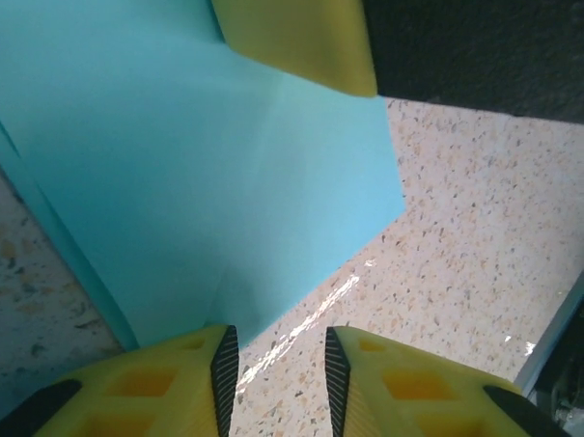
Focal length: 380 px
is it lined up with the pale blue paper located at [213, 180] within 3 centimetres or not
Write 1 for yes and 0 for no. 0
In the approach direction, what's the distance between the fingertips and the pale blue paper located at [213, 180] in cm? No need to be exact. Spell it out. one centimetre
